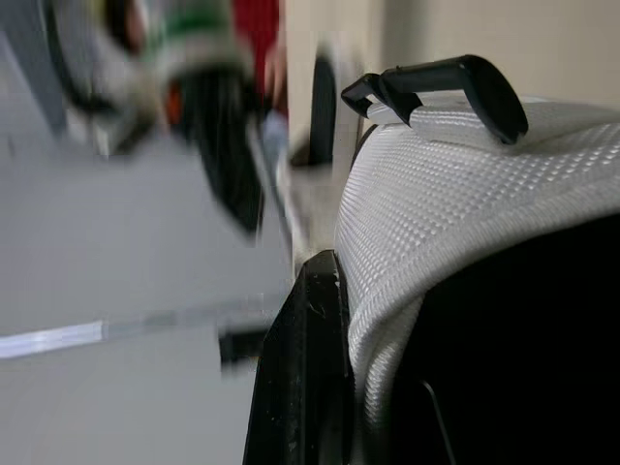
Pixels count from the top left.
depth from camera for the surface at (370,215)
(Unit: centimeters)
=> 7.1
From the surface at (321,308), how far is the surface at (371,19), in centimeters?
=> 31.8
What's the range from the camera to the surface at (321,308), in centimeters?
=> 6.4
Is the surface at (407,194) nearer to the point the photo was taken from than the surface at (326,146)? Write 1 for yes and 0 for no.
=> 1
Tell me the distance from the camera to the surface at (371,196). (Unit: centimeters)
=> 7.5
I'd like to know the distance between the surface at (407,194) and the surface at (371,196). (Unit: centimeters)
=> 1.0
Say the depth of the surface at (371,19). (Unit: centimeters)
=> 31.5
